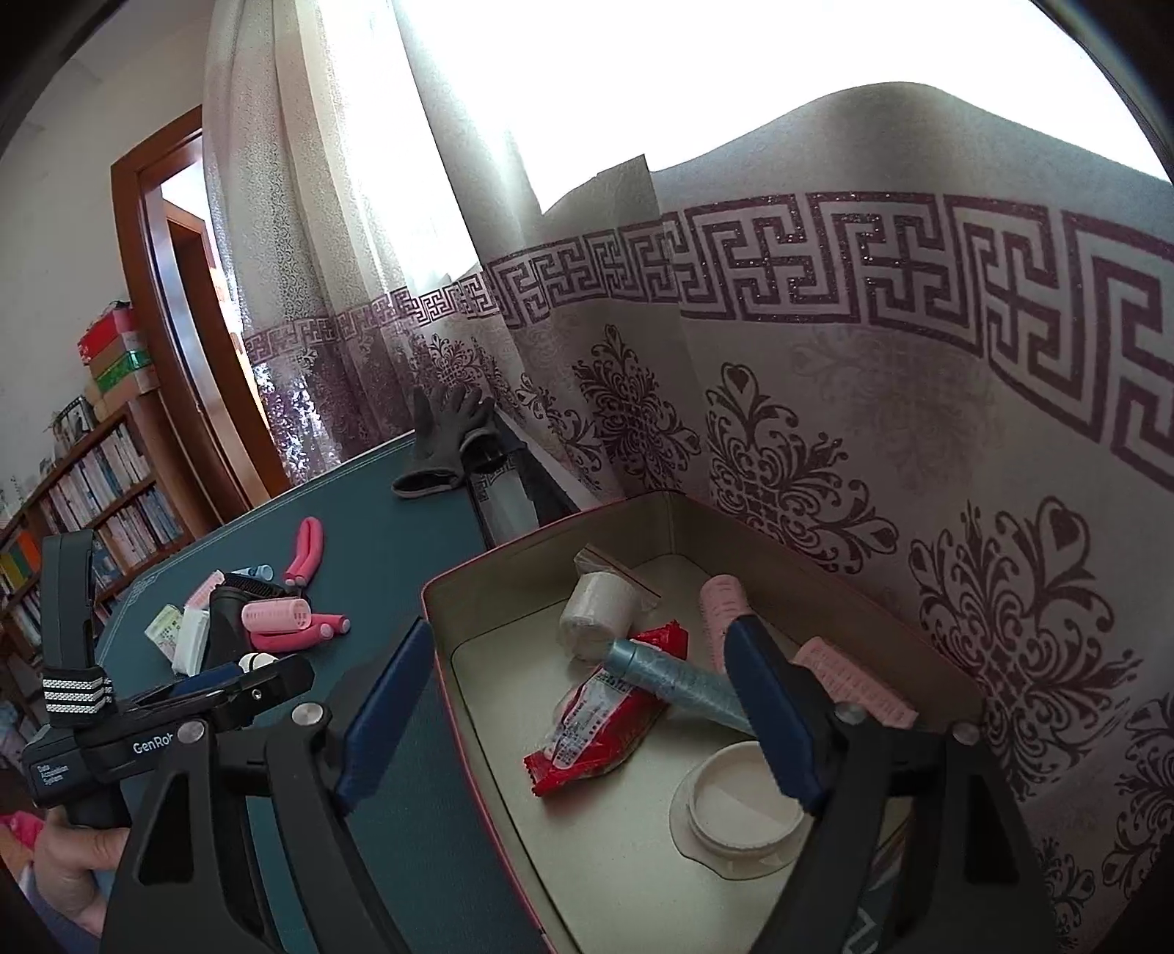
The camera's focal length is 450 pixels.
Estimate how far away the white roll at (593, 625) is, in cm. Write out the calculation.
Real span ≈ 5.2 cm
Opposite edges: (579, 657), (616, 574)
Apparent span = √((616 - 579)² + (657 - 574)²) = 91 px
Depth = focal length · real span / apparent span = 450 · 5.2 / 91 = 25.7 cm
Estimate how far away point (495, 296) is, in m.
0.276
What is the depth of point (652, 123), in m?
0.145
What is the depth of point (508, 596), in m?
0.285
